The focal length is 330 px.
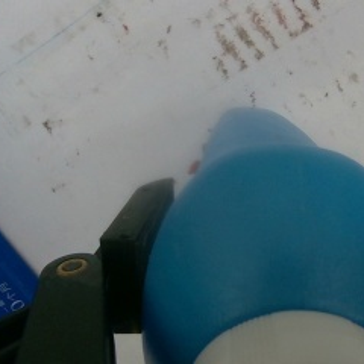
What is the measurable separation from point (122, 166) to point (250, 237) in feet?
0.56

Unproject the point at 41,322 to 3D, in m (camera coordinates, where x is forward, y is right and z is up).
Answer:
(0.060, -0.024, -0.024)

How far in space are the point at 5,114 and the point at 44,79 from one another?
0.114 ft

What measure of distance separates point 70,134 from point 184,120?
73 mm

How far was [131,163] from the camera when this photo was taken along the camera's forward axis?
0.22 meters

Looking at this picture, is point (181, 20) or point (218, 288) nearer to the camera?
point (218, 288)

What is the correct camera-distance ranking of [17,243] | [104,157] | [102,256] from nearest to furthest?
[102,256] → [104,157] → [17,243]

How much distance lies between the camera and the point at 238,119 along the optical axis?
7.16 inches

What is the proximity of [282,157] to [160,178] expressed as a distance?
15.4cm

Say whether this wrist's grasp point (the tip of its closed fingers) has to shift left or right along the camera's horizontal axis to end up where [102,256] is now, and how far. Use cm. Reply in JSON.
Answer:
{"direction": "left", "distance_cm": 4.3}

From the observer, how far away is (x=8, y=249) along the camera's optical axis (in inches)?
9.39

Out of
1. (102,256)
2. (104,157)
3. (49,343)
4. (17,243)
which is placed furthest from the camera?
(17,243)

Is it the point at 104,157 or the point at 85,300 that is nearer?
the point at 85,300

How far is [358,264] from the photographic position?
0.195 ft

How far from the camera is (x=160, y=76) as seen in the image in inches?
8.09

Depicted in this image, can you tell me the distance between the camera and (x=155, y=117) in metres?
0.21

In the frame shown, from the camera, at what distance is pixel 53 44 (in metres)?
0.21

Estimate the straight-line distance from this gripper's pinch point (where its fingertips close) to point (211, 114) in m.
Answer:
0.11

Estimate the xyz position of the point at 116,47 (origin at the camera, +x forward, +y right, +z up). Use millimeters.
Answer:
(205, -39, 81)

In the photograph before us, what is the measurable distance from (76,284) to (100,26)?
177mm

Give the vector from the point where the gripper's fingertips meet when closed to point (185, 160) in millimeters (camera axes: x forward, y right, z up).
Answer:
(105, -22, 22)

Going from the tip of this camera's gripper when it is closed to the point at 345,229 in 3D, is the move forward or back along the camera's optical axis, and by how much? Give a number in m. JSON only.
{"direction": "back", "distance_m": 0.049}

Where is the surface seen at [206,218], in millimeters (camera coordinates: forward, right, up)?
(69, 5, -8)

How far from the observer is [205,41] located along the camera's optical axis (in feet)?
0.65

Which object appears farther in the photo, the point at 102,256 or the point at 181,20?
the point at 181,20

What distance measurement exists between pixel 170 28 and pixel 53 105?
8.7 centimetres

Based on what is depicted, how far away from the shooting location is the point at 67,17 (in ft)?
0.67
